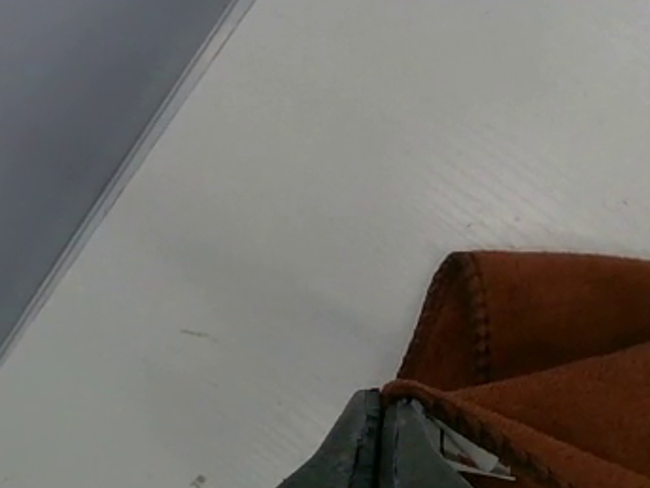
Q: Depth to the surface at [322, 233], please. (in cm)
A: approximately 24.3 centimeters
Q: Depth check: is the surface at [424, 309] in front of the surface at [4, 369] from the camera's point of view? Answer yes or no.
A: yes
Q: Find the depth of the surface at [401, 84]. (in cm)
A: approximately 24.2 centimeters
